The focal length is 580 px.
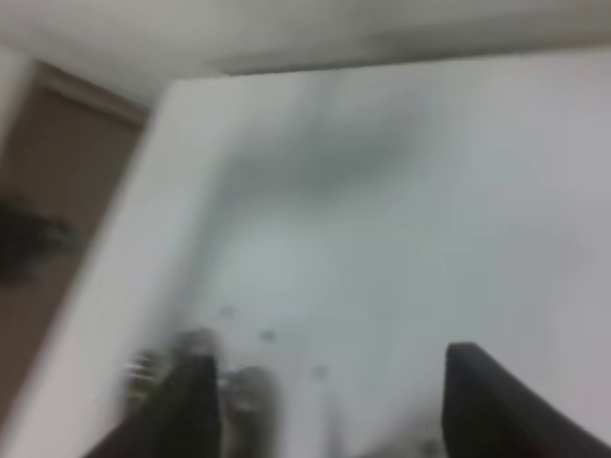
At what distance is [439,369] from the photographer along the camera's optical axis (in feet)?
0.93

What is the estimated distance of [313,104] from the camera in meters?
0.46

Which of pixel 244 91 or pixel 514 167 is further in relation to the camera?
pixel 244 91

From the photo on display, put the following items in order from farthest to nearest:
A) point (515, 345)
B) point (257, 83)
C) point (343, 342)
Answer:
point (257, 83), point (343, 342), point (515, 345)

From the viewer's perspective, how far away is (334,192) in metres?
0.40

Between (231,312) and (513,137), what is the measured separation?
0.784ft

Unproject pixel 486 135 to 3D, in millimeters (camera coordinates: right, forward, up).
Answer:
(96, 314, 51)

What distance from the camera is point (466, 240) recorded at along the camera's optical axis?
11.79 inches

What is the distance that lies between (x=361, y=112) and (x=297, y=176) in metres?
0.07

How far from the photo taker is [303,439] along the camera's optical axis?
335 mm

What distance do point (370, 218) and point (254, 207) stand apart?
0.455 ft

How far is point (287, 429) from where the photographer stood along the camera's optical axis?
34.7 cm

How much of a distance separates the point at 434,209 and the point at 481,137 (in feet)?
0.15

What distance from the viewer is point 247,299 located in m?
0.43

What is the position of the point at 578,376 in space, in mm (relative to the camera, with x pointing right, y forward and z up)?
(108, 235, -58)

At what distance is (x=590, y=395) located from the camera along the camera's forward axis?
0.23m

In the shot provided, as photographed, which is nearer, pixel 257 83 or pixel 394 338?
pixel 394 338

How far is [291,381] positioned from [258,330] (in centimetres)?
5.6

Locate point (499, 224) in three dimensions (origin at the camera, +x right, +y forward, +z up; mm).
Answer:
(95, 288, 3)

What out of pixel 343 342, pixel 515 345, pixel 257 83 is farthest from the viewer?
pixel 257 83

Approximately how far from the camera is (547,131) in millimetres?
286

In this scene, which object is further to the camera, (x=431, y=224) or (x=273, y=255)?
(x=273, y=255)

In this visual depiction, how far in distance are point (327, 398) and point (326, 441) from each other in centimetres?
2.3
